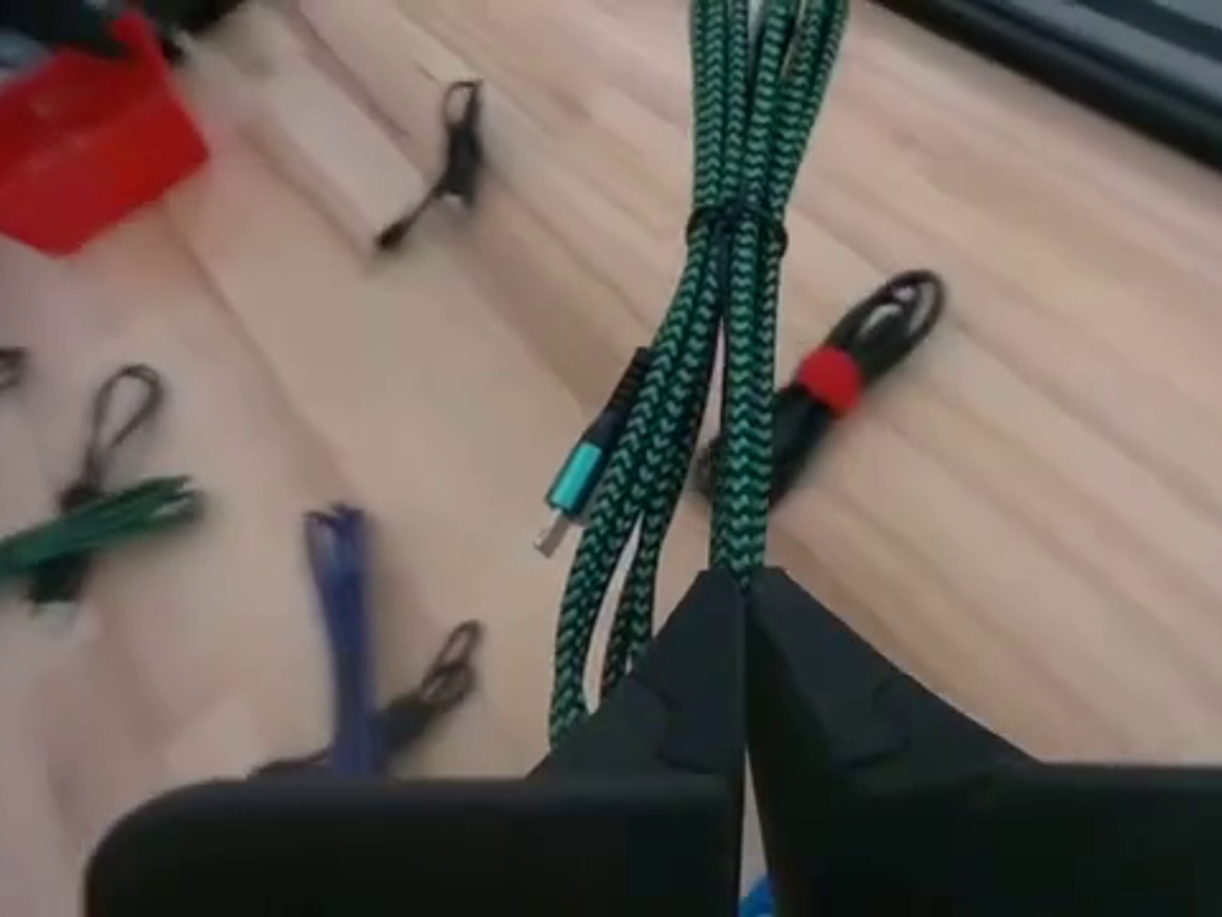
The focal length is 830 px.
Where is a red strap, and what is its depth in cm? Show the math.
Pixel: (828, 373)
Edge pixels: (810, 355), (857, 402)
Size in the image = sqrt((857 - 810)^2 + (402 - 355)^2) = 66 px
Actual size: about 2.7 cm
Depth = focal length * actual size / size in the image = 830 * 2.7 / 66 = 34.0 cm
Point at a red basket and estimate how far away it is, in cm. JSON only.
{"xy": [70, 151], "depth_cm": 48.9}
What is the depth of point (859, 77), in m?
0.434
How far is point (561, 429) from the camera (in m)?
0.382
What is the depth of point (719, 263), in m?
0.122
